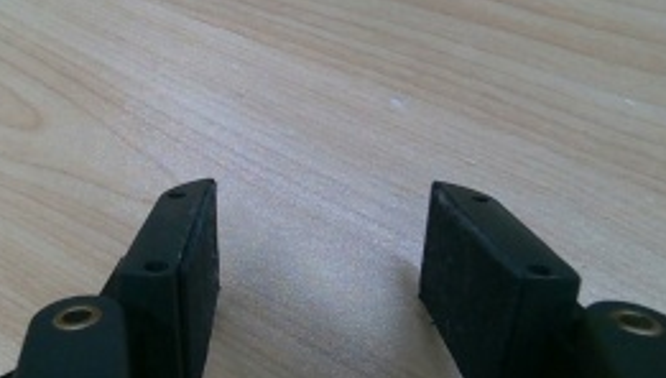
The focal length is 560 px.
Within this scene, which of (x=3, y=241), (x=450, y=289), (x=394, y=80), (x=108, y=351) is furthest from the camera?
(x=394, y=80)

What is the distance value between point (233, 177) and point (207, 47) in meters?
0.040

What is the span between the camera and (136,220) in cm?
11.7

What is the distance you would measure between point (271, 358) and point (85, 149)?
66 mm

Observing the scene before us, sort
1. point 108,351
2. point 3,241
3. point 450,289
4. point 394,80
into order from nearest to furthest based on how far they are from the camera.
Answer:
point 108,351 < point 450,289 < point 3,241 < point 394,80

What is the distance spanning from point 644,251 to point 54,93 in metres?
0.139

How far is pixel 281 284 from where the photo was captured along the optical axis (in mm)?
112

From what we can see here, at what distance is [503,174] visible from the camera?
0.418 ft

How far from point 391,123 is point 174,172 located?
5.2cm

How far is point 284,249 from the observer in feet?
0.380

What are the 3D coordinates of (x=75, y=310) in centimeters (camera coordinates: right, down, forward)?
(-3.2, 1.5, 6.5)

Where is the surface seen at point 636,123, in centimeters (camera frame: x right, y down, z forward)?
(7.0, -1.5, 13.6)

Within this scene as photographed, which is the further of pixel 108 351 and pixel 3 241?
pixel 3 241

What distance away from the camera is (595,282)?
0.116 metres

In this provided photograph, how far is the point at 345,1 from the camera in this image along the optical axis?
6.00 inches

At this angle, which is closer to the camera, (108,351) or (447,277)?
(108,351)

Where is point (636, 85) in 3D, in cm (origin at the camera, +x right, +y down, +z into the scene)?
(7.3, -2.5, 14.2)

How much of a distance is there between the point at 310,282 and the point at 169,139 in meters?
0.048

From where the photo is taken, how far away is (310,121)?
132 mm

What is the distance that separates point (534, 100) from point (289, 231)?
68 mm

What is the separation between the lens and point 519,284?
0.231ft

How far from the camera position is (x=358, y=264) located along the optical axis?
11.5cm

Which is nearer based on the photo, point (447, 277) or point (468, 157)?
point (447, 277)
